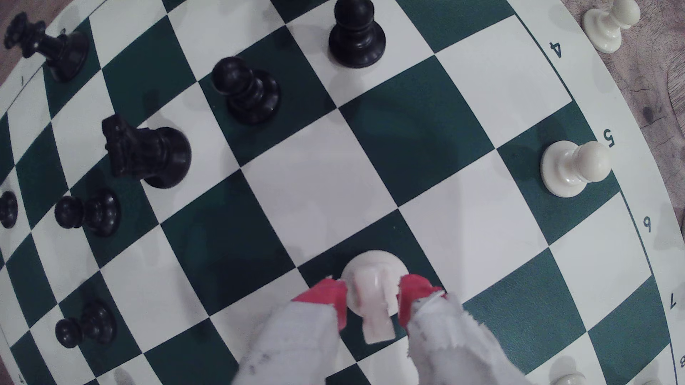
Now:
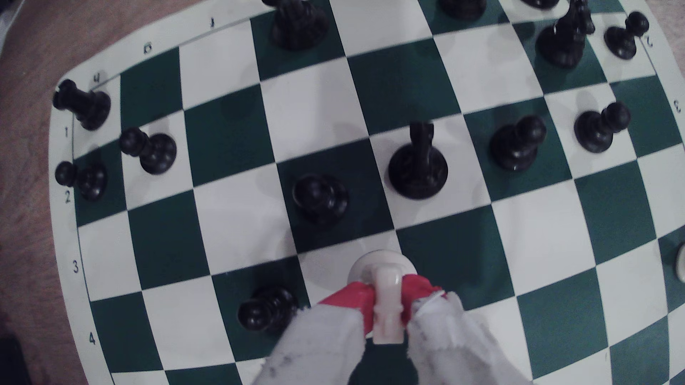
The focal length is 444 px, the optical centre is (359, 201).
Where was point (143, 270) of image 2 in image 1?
[23, 310]
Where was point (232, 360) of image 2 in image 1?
[91, 375]
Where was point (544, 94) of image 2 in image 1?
[288, 26]
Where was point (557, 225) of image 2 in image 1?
[327, 169]
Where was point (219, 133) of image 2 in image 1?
[36, 178]
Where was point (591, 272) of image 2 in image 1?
[393, 215]
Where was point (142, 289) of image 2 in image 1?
[27, 326]
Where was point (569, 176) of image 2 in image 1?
[333, 107]
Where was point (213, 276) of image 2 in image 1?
[57, 303]
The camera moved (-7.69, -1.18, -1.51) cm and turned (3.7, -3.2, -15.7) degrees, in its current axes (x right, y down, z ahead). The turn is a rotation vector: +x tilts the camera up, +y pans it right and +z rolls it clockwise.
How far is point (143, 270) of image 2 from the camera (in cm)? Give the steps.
Match in image 1: (23, 310)
Lens distortion: too large to triangulate
Depth by eye ≈ 16.8 cm
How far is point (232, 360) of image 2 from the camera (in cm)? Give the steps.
Match in image 1: (91, 375)
Lens distortion: too large to triangulate
Depth by eye ≈ 15.9 cm
